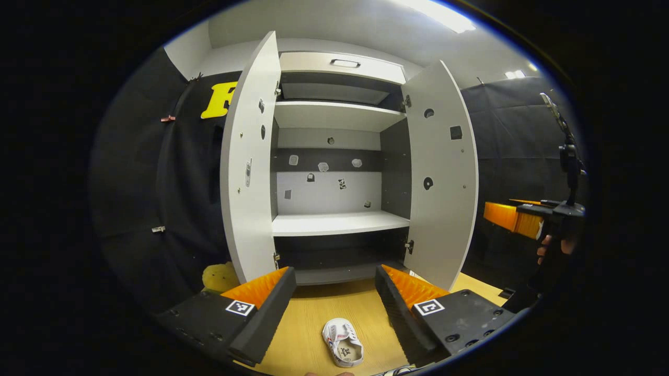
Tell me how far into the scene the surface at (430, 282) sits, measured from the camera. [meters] 0.36m
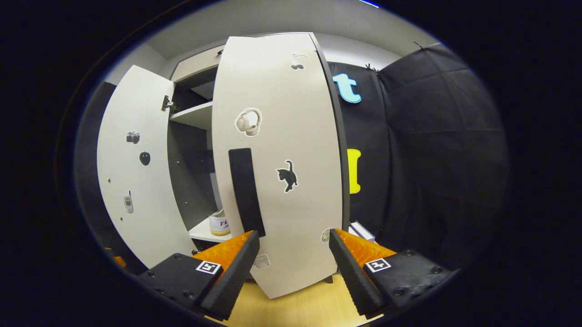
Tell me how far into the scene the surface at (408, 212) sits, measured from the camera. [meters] 0.67m
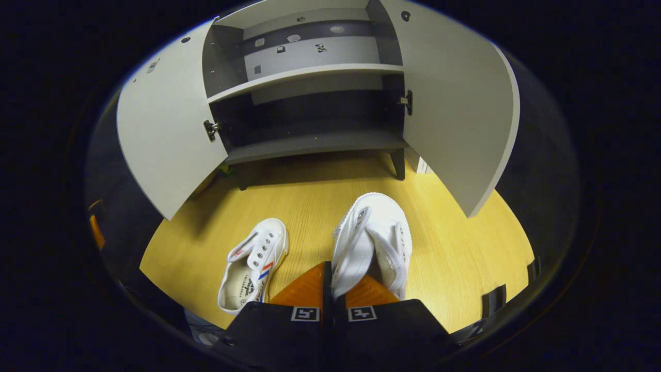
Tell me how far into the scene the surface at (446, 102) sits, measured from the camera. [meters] 0.15m
